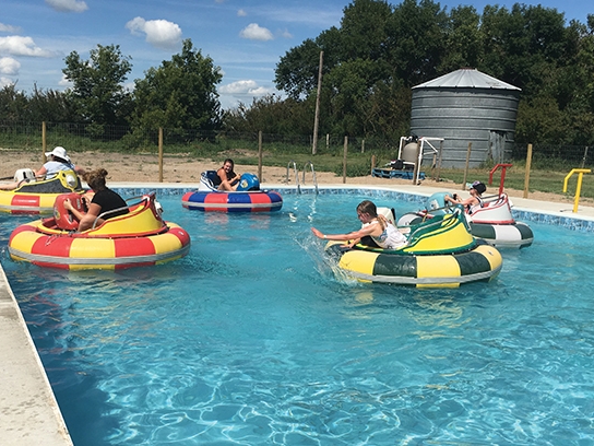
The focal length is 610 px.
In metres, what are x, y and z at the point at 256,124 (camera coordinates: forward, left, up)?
(39.70, 2.65, 6.41)

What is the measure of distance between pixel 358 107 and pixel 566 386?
36470 mm

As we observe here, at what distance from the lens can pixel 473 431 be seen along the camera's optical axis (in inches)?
170

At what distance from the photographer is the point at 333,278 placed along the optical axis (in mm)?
7959

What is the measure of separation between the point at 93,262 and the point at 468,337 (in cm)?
457

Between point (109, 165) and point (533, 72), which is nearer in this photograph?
point (109, 165)

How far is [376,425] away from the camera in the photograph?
14.2 feet

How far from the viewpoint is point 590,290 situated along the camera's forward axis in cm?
820

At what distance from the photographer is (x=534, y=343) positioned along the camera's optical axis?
6.03m

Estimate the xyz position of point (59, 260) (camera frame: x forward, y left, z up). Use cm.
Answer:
(763, 295, -47)

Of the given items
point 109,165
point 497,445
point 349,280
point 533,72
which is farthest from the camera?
point 533,72

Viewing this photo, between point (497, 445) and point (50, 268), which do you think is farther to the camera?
point (50, 268)

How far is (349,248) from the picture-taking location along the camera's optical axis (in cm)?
791

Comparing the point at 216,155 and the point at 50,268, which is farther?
the point at 216,155

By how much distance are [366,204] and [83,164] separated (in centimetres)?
1656

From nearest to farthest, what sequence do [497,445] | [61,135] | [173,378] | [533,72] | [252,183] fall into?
1. [497,445]
2. [173,378]
3. [252,183]
4. [61,135]
5. [533,72]

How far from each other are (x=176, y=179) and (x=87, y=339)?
13813 millimetres

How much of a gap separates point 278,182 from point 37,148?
441 inches

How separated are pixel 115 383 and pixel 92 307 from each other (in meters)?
1.94

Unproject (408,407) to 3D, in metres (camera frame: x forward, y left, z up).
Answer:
(4.61, -0.84, -1.39)

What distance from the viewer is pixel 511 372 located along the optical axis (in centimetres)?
532

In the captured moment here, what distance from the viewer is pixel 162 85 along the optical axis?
113 feet

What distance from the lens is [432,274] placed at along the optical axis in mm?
7370
